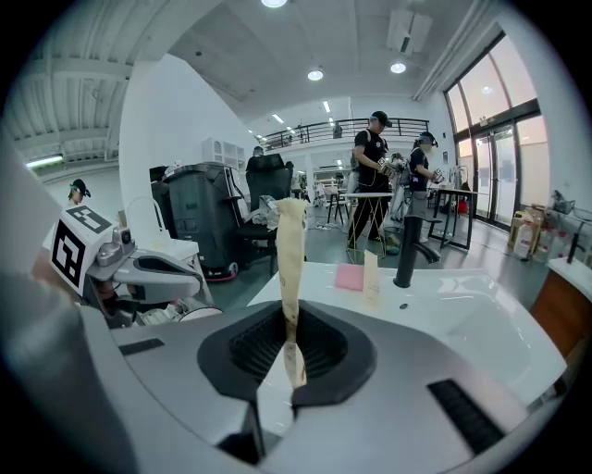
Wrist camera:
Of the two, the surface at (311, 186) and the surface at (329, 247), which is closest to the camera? The surface at (329, 247)
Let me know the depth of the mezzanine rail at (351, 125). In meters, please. 4.53 m
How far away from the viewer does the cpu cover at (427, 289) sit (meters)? Not found
